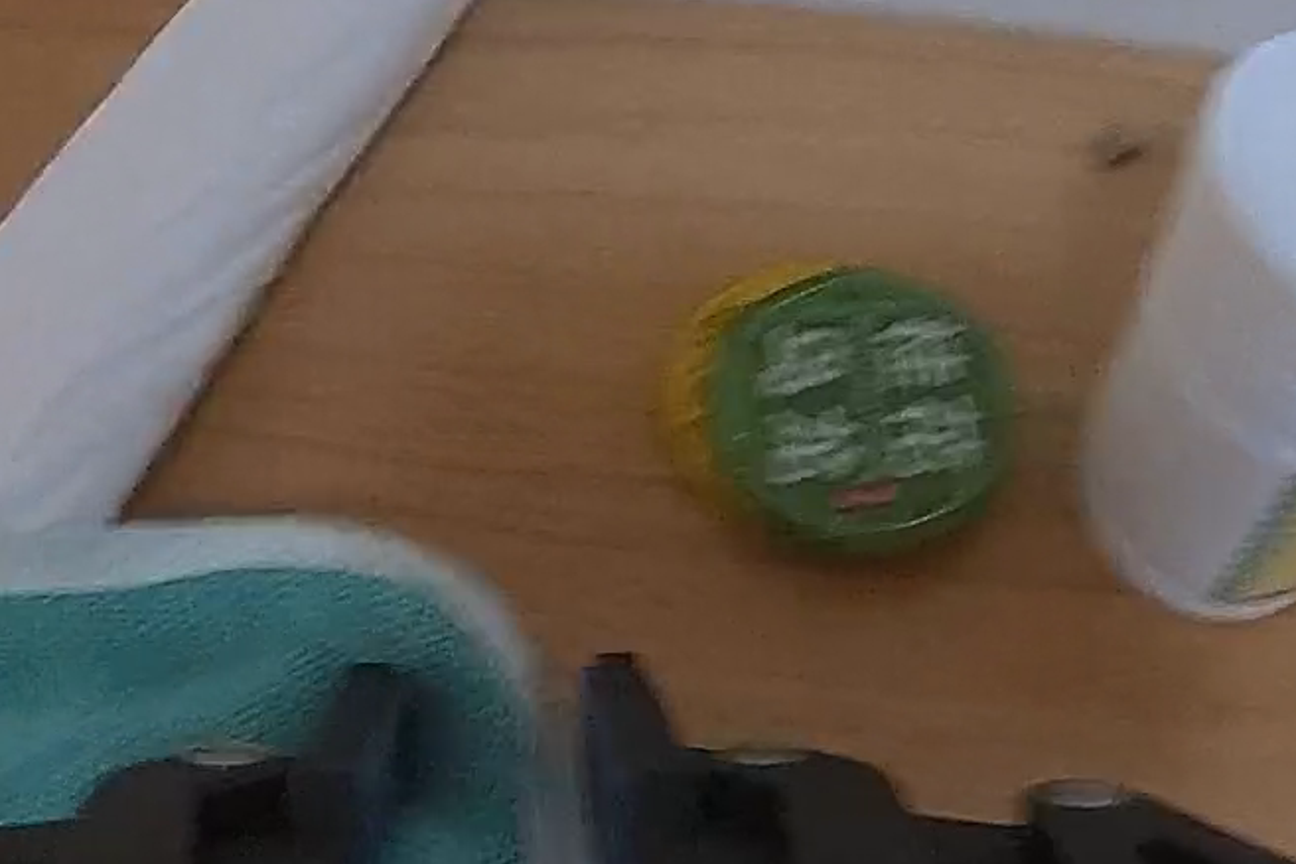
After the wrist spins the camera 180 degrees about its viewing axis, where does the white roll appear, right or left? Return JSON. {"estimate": "right"}
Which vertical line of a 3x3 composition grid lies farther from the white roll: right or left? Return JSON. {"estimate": "right"}
